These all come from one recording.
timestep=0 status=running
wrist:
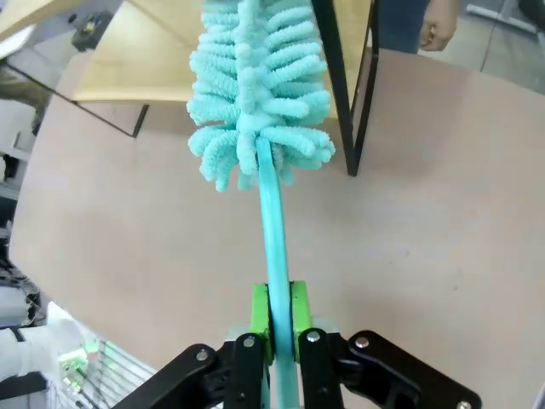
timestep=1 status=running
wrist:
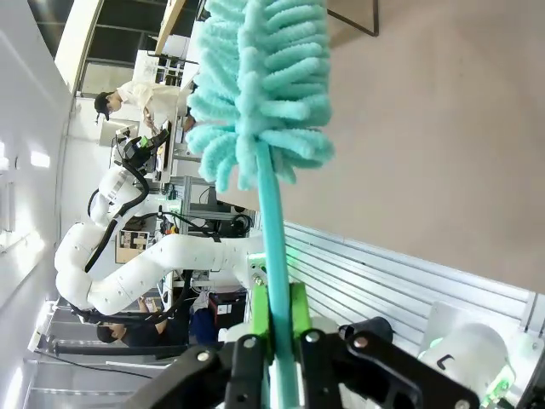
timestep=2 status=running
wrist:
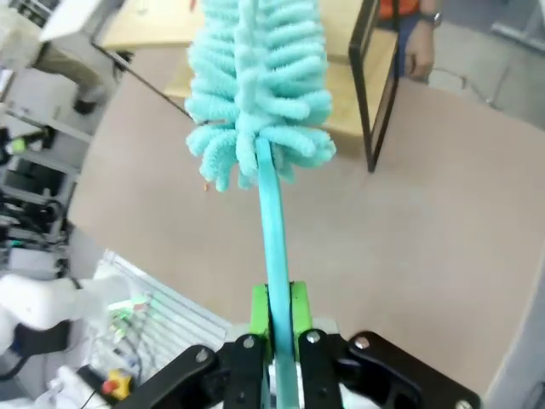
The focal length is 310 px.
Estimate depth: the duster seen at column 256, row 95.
14.1 centimeters.

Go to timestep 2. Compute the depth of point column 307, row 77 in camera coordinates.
14.5 centimeters.

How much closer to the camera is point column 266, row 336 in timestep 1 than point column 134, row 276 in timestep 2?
72.4 centimeters.

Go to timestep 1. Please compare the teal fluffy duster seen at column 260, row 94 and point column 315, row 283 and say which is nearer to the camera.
The teal fluffy duster seen at column 260, row 94.

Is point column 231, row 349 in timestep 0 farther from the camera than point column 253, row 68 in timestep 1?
No.

